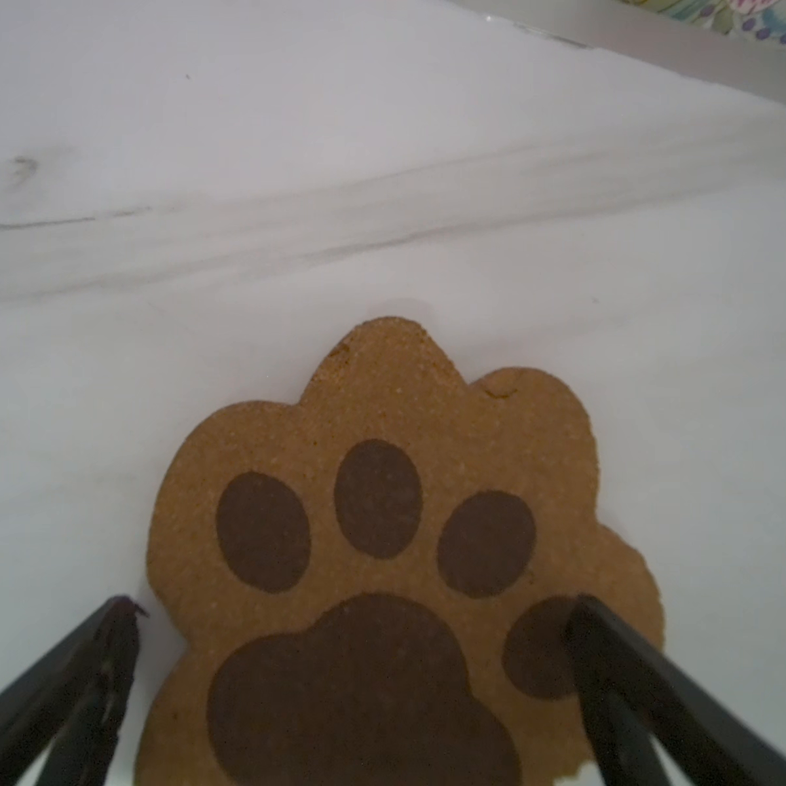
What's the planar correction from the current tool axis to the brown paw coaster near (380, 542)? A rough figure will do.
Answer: Right by 0.01 metres; up by 0.01 metres
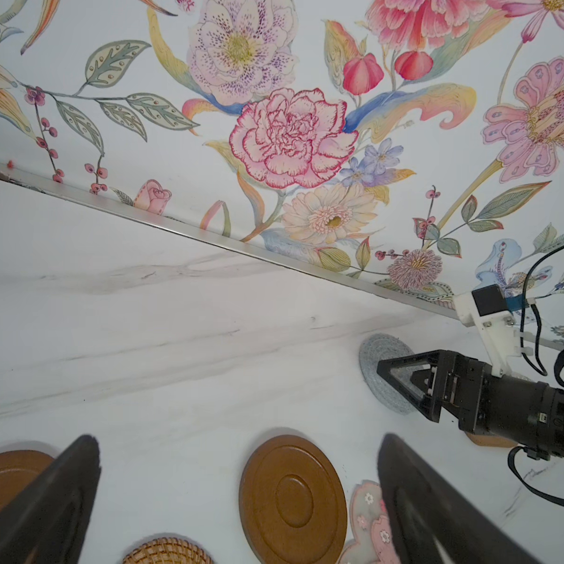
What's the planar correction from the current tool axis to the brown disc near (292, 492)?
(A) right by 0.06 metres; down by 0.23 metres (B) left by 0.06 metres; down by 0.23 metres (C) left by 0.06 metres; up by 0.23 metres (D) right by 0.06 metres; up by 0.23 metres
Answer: A
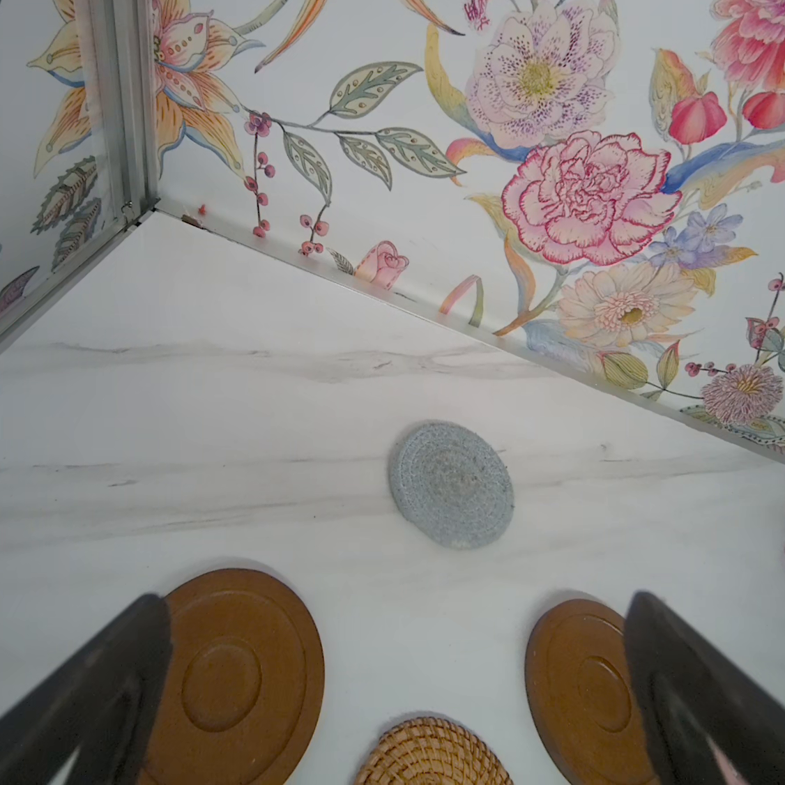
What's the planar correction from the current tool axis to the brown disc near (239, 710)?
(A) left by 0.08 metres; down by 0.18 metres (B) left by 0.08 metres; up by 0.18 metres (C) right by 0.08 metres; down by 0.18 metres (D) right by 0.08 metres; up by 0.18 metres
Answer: A
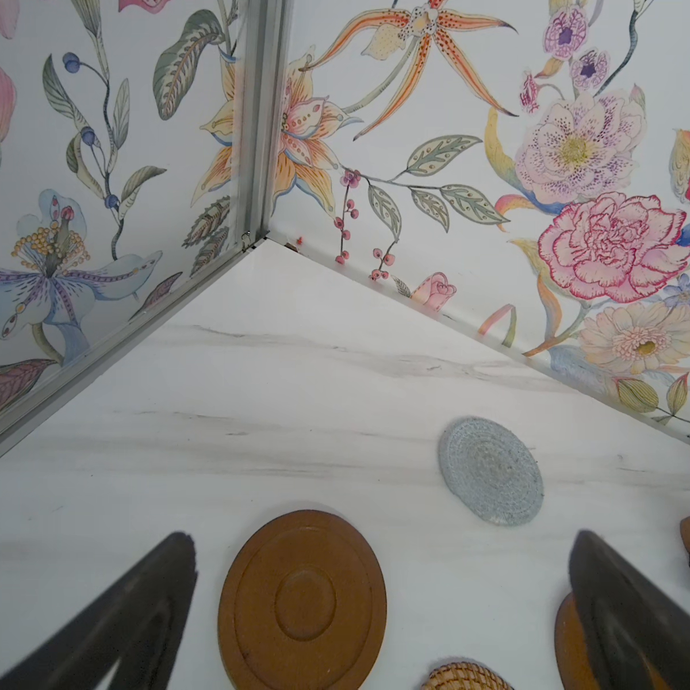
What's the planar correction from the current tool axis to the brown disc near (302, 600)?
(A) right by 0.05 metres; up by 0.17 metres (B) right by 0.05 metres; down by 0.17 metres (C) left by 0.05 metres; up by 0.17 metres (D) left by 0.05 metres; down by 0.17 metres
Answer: D
